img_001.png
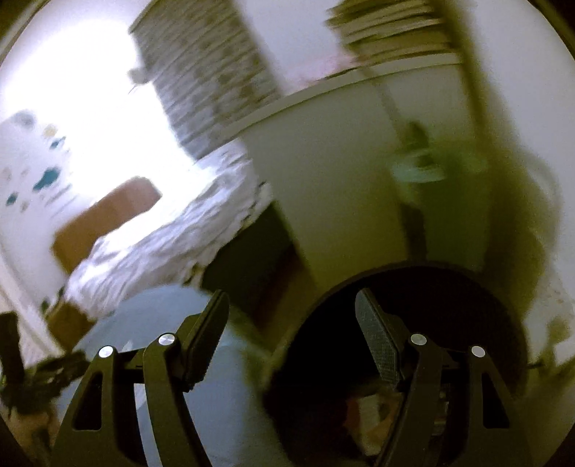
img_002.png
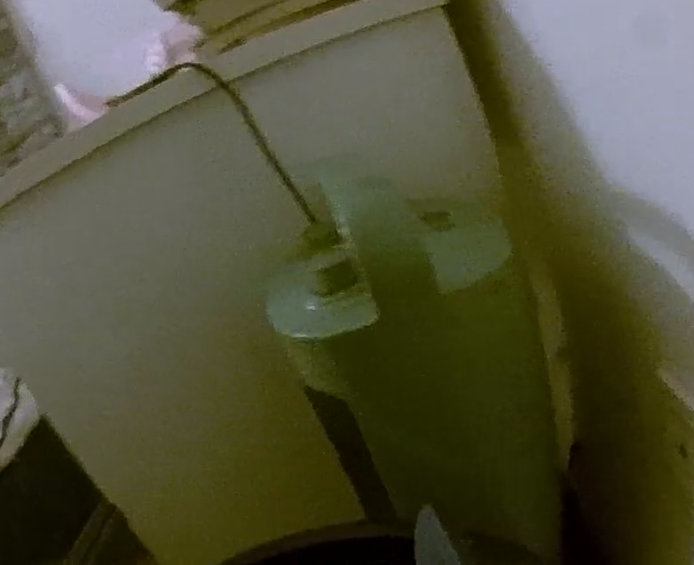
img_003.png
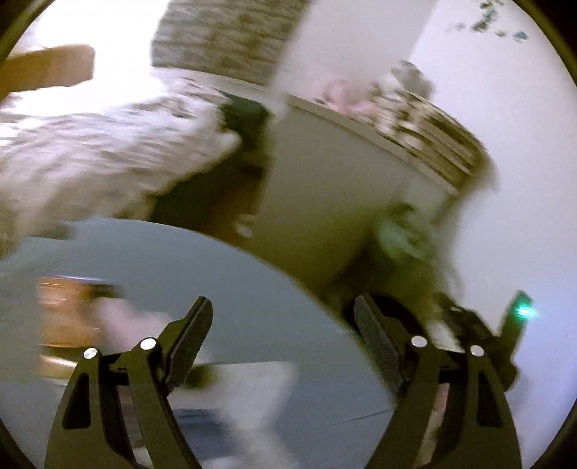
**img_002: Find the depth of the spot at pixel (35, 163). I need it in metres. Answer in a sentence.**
That's 0.45 m.

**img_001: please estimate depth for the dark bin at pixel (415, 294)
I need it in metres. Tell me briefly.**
About 0.26 m.

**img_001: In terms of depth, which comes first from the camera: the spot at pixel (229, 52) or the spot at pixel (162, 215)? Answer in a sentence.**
Pretty sure it's the spot at pixel (229, 52).

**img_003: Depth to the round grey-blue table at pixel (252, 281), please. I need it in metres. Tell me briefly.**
Maybe 0.26 m.

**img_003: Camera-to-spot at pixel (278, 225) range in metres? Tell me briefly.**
0.71 m or so.

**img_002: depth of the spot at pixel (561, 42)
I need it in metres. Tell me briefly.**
Roughly 0.35 m.

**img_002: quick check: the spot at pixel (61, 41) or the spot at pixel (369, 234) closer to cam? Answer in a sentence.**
That's the spot at pixel (369, 234).

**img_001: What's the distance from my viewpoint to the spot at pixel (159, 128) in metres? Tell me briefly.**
2.02 m, roughly.

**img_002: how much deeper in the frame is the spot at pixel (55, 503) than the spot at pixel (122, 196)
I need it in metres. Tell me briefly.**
Around 0.35 m, I think.

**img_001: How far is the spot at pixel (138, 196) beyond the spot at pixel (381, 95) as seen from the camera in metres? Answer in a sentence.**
I'd say 1.95 m.

